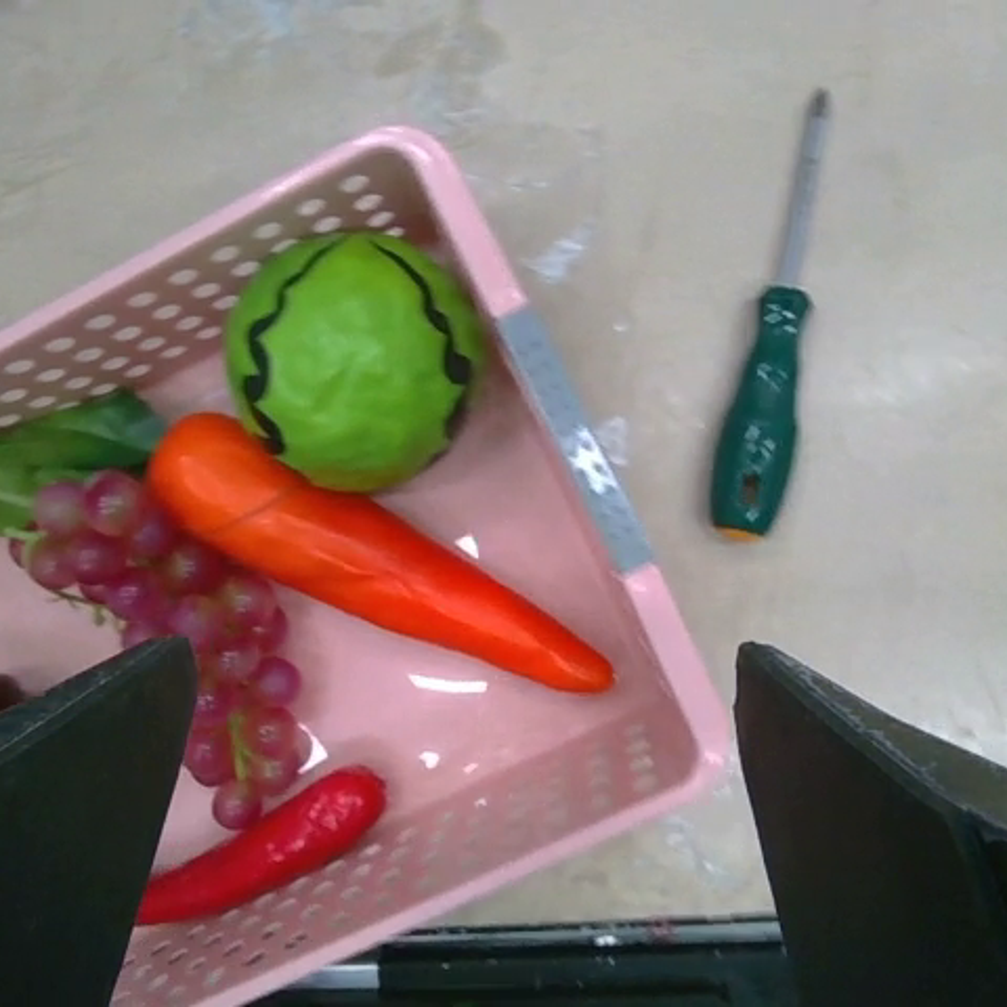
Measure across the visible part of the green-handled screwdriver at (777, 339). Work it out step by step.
Real size ≈ 16.4 cm
Opposite edges: (738, 539), (827, 92)
Size in the image = √((827 − 738)² + (539 − 92)²) = 456 px
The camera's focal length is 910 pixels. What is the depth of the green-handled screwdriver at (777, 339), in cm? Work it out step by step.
Distance from the camera = focal length × real size ÷ size in the image = 910 × 16.4 ÷ 456 = 32.7 cm
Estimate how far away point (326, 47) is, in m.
0.341
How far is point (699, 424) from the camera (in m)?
0.333
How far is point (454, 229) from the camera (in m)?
0.254
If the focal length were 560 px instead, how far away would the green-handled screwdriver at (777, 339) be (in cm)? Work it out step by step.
Distance from the camera = focal length × real size ÷ size in the image = 560 × 16.4 ÷ 456 = 20.1 cm
